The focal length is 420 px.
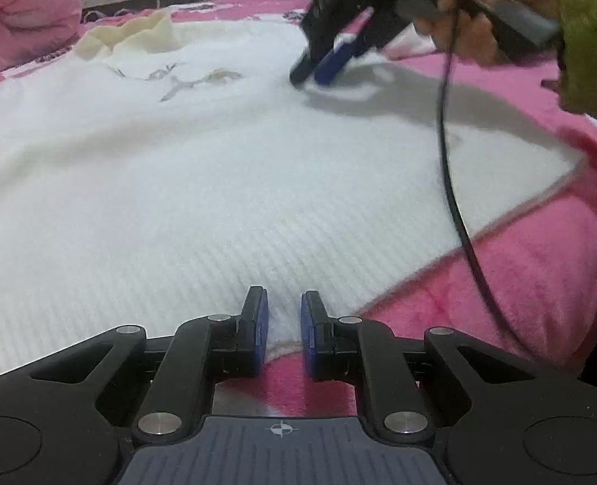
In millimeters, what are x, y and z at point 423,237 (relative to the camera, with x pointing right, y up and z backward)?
(59, 2, -191)

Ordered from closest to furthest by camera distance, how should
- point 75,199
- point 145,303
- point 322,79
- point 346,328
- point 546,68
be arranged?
1. point 346,328
2. point 145,303
3. point 75,199
4. point 322,79
5. point 546,68

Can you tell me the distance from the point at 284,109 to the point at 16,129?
242 millimetres

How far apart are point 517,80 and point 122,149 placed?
0.47 meters

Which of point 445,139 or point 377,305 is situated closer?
point 377,305

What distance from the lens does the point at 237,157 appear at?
24.8cm

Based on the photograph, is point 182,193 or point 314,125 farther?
point 314,125

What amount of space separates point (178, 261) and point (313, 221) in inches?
2.56

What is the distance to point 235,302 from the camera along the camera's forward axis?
152 mm

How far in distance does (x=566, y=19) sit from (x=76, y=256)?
315 millimetres

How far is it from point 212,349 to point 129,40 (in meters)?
0.57

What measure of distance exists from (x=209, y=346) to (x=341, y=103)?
269 millimetres

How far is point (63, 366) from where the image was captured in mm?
77

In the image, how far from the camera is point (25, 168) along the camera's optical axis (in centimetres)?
23.1

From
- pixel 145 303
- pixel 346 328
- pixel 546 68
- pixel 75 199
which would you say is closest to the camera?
pixel 346 328

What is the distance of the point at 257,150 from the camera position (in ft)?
0.84

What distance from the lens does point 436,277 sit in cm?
18.0

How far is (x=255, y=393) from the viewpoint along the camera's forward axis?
0.14 metres

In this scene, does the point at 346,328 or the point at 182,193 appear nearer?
the point at 346,328

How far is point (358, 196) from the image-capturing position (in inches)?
8.35

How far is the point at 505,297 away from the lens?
0.17m

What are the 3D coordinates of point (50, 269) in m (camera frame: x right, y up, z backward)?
(-0.109, -0.014, -0.162)

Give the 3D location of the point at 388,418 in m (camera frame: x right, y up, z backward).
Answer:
(0.015, -0.030, -0.064)
